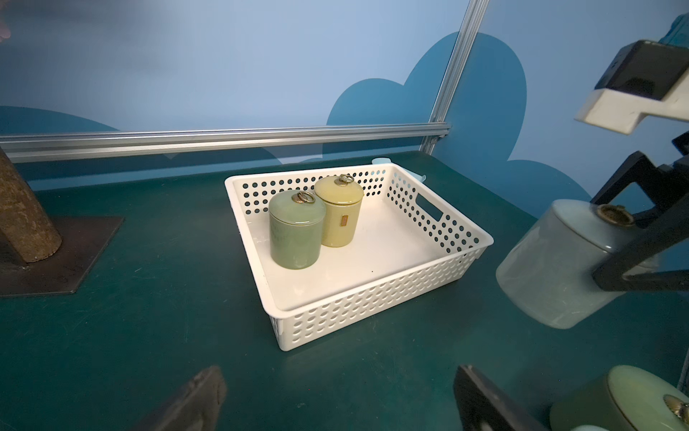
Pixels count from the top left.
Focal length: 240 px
Align with the white perforated basket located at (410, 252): left or right? right
How far away does the white perforated basket sit from the point where this was shot? (Unit: centimetres) Roughly is fine. Write numbers in words. forty-two centimetres
